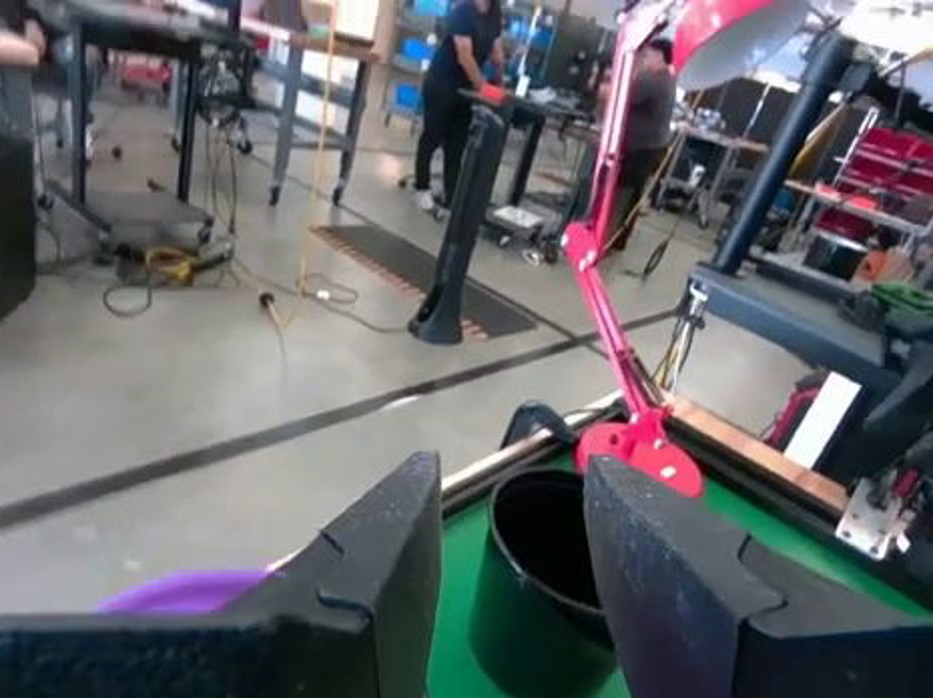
Measured at the fingertips, my distance to the black cup at (538, 624) is 13.0 inches.
